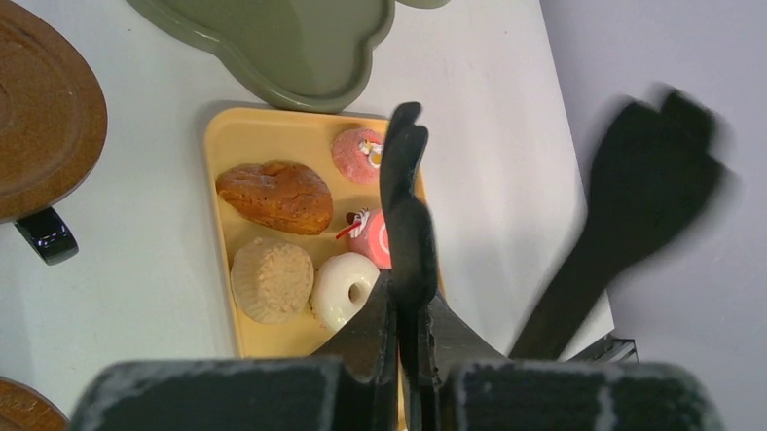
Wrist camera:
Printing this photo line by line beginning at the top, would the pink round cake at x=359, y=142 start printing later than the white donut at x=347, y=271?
No.

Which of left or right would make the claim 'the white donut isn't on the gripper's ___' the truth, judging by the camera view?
Right.

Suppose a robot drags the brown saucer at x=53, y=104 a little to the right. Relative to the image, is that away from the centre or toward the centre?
Toward the centre.

